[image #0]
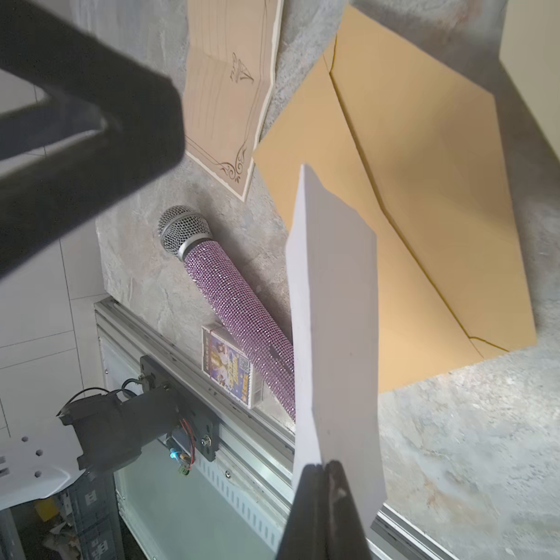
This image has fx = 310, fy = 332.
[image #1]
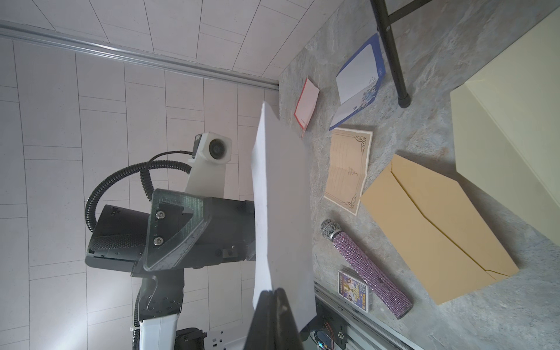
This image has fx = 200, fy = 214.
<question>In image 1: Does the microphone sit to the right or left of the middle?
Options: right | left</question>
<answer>right</answer>
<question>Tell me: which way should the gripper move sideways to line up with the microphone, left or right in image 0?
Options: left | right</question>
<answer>left</answer>
